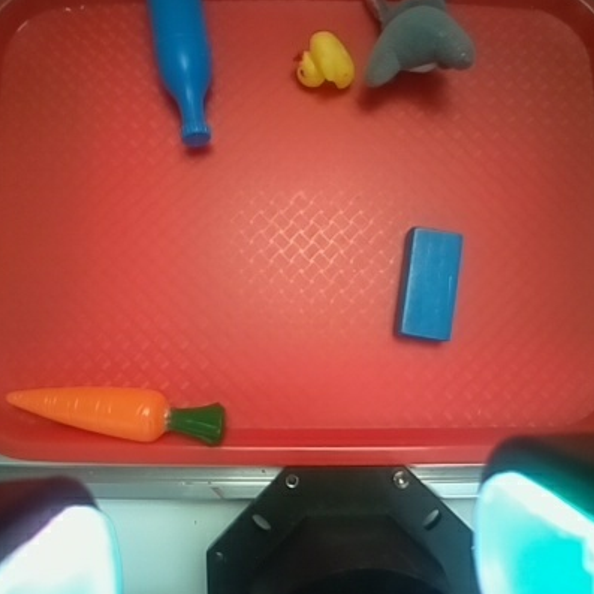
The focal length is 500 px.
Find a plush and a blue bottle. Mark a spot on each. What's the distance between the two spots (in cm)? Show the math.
Plush: at (419, 38), depth ≈ 25.4 cm
Blue bottle: at (180, 47), depth ≈ 27.1 cm
Offset across the image ≈ 13.1 cm
Depth offset = 27.1 - 25.4 = 1.7 cm
Distance = √(offset across the image² + depth offset²) = √(13.1² + 1.7²) = 13.2 cm
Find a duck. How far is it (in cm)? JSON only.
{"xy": [326, 63], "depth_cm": 27.6}
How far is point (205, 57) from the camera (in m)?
0.278
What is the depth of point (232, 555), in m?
0.250
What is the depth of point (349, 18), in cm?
30.0
